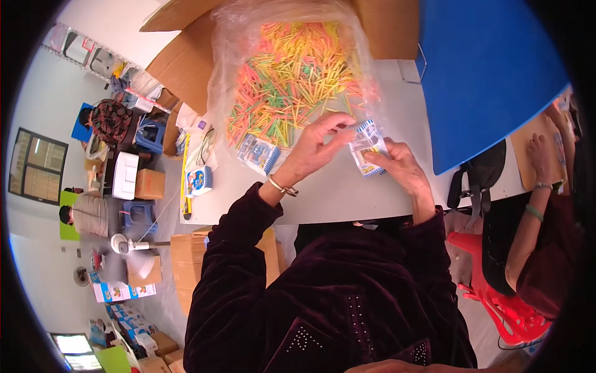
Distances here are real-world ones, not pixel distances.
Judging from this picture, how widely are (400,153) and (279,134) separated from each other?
10.99 inches

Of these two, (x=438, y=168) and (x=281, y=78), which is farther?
(x=281, y=78)

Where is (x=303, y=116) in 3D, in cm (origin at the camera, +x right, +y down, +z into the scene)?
(1.5, -16.5, 43.5)

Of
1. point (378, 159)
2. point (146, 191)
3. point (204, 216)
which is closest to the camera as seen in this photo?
point (378, 159)

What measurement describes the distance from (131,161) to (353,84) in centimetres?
194.3

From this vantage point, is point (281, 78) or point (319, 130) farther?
point (281, 78)

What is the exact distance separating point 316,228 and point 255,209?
0.284 m

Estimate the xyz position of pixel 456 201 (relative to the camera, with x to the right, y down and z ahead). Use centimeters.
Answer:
(31.2, 3.2, 27.7)

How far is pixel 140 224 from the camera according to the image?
4.511ft

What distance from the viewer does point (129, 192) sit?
129.2 cm

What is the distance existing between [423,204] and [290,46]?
51.5cm

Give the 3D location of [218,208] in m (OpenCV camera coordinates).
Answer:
(-0.217, 0.065, 0.495)

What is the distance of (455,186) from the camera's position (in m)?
0.291

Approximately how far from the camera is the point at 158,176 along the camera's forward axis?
1560mm

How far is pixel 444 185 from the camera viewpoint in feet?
1.017

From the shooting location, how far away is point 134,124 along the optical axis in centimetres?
136.1

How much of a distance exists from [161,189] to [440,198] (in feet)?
7.000

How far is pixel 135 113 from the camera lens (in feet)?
4.439

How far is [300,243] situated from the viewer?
0.557 meters

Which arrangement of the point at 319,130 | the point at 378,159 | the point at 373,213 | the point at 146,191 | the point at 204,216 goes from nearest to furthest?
the point at 319,130
the point at 378,159
the point at 373,213
the point at 204,216
the point at 146,191

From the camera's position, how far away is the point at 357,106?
1.311 feet

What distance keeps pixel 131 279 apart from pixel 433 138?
2.388m
